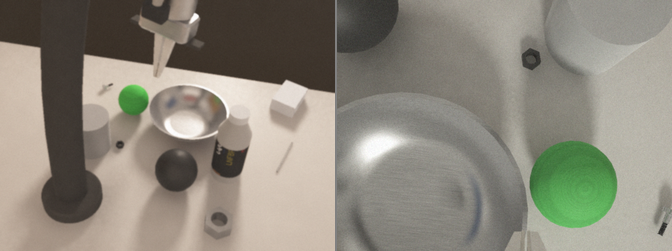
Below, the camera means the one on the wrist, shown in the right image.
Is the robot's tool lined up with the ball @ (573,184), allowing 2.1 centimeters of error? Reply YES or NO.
NO
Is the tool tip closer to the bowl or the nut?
The bowl
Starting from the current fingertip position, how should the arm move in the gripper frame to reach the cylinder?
4.1 centimeters to the right, 10.1 centimeters up, 3.5 centimeters forward
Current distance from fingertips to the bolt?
13.9 centimeters
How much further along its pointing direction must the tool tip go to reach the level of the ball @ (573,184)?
3.4 centimeters
